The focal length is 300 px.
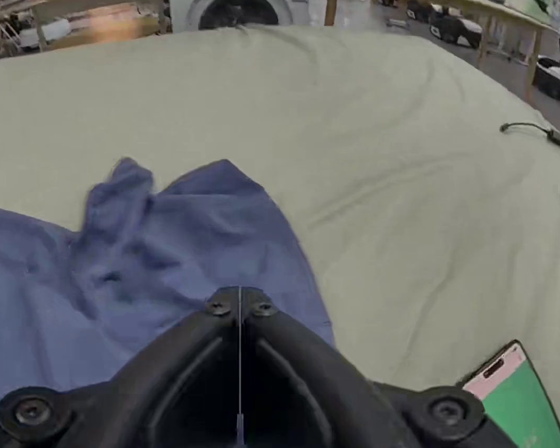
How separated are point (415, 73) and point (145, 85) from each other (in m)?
0.539

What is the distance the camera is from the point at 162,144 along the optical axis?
12.72 inches

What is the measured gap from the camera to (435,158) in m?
0.342

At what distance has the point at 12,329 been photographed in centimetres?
15.3

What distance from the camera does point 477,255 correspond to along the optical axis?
9.93 inches

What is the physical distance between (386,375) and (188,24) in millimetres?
1310

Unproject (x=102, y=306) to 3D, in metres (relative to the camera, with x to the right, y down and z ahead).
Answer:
(-0.120, 0.064, 0.181)

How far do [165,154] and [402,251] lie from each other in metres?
0.263

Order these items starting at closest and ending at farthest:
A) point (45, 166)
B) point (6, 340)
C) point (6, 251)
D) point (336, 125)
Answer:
point (6, 340) → point (6, 251) → point (45, 166) → point (336, 125)

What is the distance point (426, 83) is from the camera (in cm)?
50.7

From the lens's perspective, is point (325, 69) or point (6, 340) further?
point (325, 69)

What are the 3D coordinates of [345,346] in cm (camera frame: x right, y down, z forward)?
(4.6, 8.6, 19.7)

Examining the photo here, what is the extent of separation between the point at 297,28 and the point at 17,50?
4.221m

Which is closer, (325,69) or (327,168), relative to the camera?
(327,168)

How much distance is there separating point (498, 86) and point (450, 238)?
0.598 m

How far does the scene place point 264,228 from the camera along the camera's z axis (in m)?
0.236

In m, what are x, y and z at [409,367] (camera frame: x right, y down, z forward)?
(0.092, 0.104, 0.188)

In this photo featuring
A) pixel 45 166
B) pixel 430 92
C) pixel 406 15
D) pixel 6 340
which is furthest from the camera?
pixel 406 15

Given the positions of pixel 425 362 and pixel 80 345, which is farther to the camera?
pixel 425 362

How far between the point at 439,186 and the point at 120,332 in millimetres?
332

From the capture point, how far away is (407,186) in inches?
12.02

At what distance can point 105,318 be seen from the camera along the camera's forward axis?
173 millimetres

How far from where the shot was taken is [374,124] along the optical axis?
381 mm
